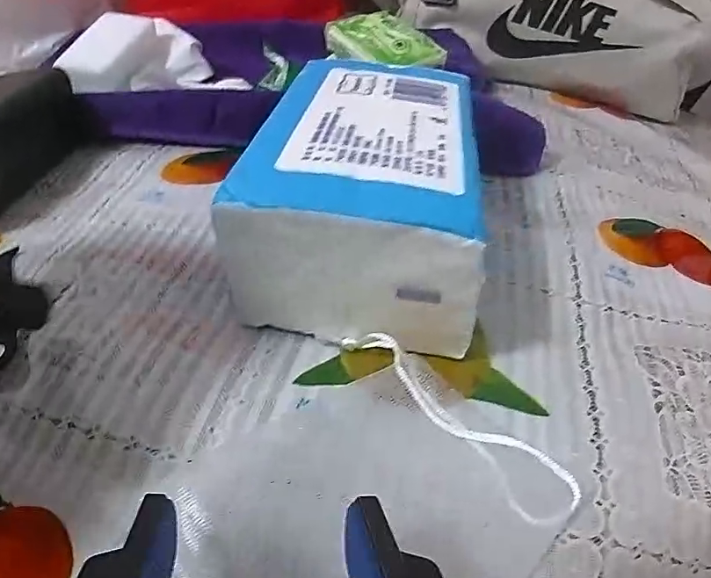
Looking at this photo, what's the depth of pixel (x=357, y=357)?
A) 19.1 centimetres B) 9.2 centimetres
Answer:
A) 19.1 centimetres
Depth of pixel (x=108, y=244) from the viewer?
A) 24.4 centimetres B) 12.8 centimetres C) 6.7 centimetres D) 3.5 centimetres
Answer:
A) 24.4 centimetres
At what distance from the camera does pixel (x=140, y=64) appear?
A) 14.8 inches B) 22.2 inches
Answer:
A) 14.8 inches
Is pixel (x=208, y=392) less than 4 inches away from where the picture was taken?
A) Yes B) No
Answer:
B) No
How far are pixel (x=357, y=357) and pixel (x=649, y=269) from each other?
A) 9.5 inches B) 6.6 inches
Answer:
B) 6.6 inches
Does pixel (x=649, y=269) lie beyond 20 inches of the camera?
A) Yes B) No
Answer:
B) No
